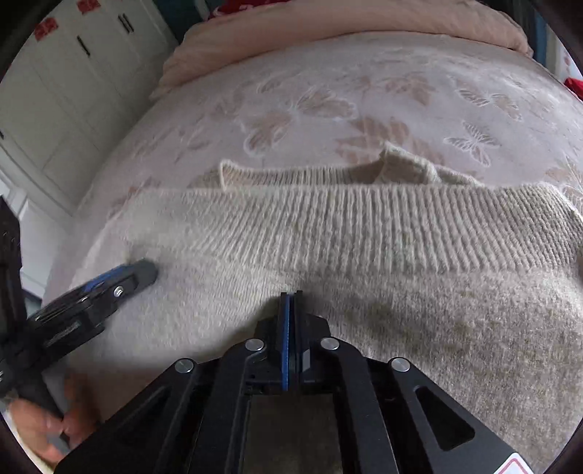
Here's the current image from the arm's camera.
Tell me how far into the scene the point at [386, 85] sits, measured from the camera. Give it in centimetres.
about 24.4 centimetres
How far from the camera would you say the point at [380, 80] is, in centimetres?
about 25.4 centimetres
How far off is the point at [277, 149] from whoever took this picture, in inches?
about 9.1 inches
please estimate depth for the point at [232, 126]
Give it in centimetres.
about 29.3 centimetres
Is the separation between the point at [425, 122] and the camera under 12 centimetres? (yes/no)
no
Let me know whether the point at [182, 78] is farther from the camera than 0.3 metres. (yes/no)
yes
